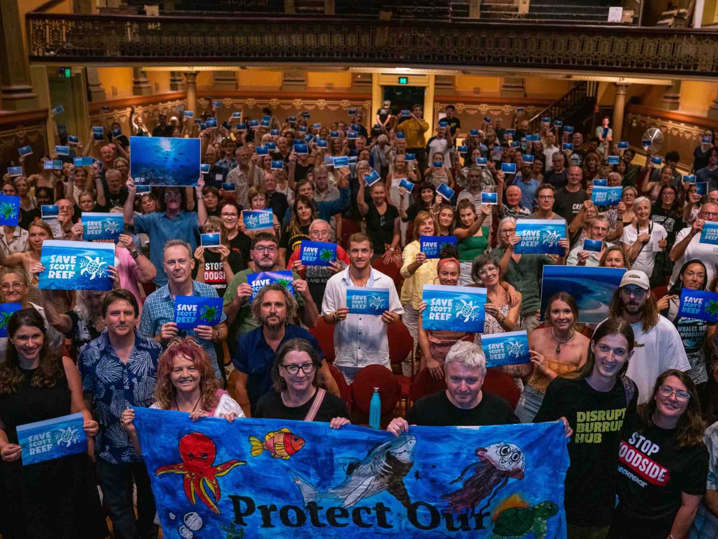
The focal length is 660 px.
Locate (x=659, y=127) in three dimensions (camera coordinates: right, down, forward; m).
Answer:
(8.82, -4.15, 19.15)

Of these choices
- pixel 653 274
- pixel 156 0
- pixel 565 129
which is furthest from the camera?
pixel 156 0

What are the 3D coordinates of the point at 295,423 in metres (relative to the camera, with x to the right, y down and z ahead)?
(-0.33, 0.79, 3.41)

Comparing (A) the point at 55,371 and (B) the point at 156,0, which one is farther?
(B) the point at 156,0

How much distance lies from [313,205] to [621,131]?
1607 centimetres

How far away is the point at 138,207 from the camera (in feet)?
28.8

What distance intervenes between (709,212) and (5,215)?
6.87 meters

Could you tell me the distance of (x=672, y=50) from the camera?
14690 millimetres

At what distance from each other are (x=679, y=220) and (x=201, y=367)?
6443 millimetres

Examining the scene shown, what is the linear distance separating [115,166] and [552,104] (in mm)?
17245

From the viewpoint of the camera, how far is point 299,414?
3562 mm

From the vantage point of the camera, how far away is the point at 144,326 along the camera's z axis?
4.68 m

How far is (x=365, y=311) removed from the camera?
486 cm

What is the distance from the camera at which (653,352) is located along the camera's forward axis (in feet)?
14.1

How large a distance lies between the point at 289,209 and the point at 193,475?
179 inches

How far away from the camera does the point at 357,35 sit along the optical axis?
1637 centimetres

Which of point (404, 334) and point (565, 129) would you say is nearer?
point (404, 334)

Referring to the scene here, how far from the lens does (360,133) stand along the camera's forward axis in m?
14.6

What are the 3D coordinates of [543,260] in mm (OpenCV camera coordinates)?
(1755, -88, 6254)

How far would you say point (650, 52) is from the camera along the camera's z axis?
14.9 m

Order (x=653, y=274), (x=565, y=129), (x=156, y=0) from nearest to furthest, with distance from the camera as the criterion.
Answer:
(x=653, y=274) → (x=565, y=129) → (x=156, y=0)

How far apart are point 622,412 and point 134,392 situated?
107 inches

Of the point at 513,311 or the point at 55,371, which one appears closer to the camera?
the point at 55,371
